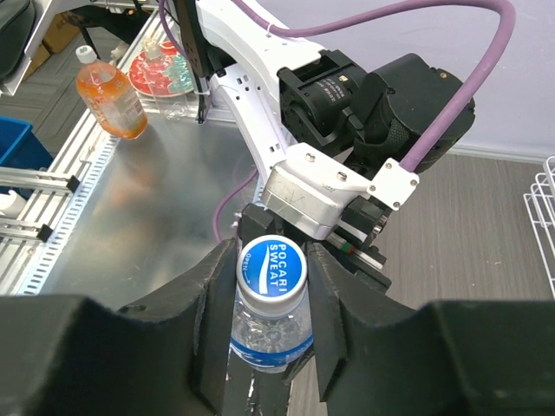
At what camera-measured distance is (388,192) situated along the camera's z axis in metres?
0.161

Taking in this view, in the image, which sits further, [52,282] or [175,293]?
[52,282]

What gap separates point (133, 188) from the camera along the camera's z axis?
71.2cm

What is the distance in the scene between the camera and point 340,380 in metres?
0.076

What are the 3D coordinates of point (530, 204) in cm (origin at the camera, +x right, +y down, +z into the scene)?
(48.9, -0.5, 65.3)

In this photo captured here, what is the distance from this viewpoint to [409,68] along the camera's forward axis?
21.4 centimetres

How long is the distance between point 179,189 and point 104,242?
0.176m

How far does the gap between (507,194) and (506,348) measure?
30.54 inches

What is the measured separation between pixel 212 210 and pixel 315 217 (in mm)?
532

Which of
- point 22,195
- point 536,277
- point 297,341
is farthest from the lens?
point 22,195

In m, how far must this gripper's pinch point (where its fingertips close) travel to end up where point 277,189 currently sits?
0.037

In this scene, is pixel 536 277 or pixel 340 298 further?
pixel 536 277

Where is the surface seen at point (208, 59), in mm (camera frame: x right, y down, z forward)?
(-91, -192, 438)

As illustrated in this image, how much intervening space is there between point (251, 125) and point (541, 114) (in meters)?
0.619

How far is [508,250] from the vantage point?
2.008 feet

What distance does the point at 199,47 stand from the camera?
419mm

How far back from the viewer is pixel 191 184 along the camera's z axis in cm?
71.2

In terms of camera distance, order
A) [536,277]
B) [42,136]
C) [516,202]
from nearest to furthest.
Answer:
[536,277] < [516,202] < [42,136]

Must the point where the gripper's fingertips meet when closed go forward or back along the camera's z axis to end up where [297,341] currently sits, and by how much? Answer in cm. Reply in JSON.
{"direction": "forward", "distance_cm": 2.3}

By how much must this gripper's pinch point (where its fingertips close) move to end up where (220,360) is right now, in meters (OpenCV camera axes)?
(-0.015, 0.030, -0.044)

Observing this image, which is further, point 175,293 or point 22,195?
point 22,195

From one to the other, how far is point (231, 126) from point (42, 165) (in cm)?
105.3

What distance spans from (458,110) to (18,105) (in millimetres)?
2514

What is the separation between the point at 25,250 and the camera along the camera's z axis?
2.111ft

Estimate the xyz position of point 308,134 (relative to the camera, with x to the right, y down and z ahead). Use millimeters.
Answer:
(25, -62, 290)

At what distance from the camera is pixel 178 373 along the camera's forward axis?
6.2 cm

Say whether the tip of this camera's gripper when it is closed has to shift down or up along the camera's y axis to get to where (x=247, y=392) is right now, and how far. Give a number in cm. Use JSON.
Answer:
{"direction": "down", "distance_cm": 26.2}
